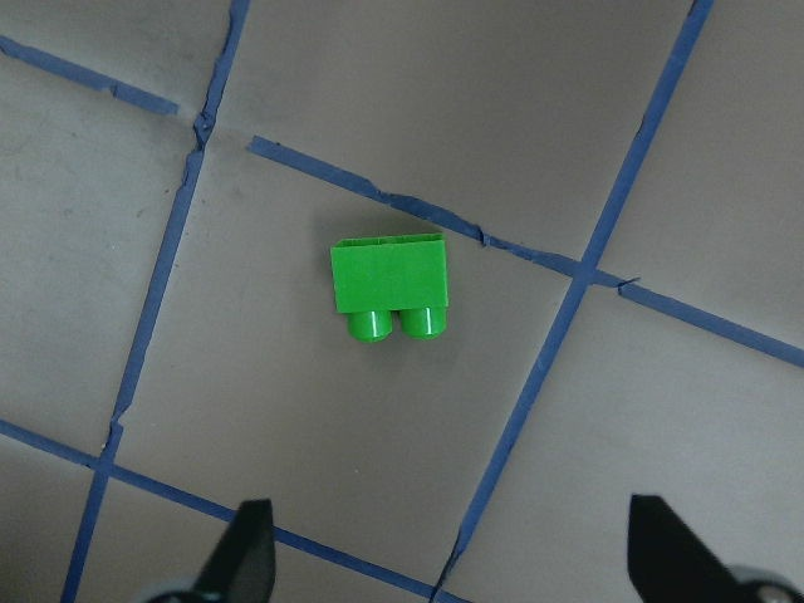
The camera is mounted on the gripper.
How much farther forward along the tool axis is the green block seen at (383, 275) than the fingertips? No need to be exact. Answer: The green block seen at (383, 275): 16 cm.
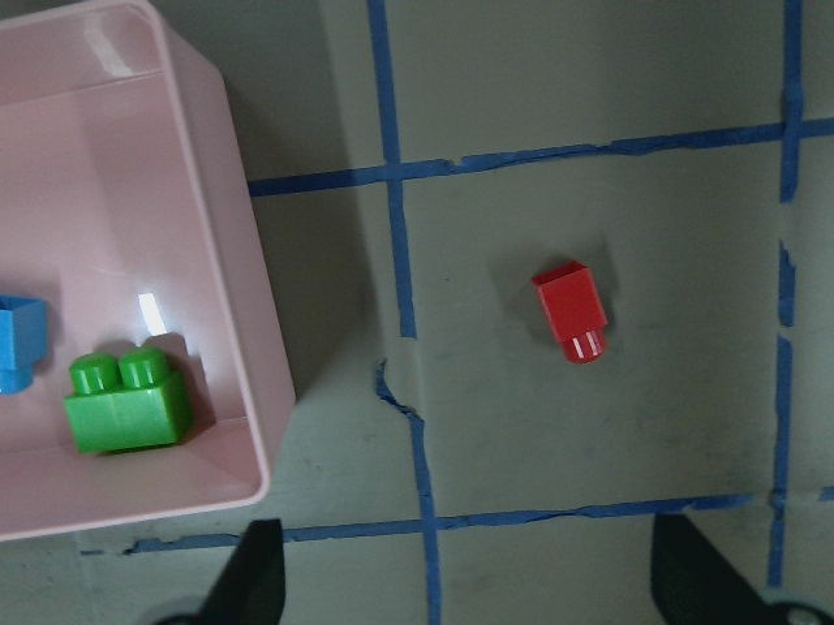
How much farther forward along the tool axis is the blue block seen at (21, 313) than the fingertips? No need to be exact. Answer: The blue block seen at (21, 313): 21 cm.
